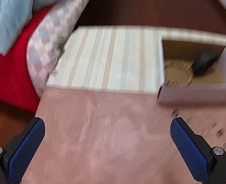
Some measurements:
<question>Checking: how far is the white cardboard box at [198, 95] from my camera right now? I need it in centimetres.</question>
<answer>~26.4 centimeters</answer>
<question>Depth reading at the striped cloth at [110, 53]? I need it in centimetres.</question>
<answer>~39.0 centimeters</answer>
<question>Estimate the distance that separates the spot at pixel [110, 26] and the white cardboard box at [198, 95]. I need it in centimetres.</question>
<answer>~101.6 centimeters</answer>
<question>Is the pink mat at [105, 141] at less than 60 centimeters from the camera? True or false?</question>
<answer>true</answer>
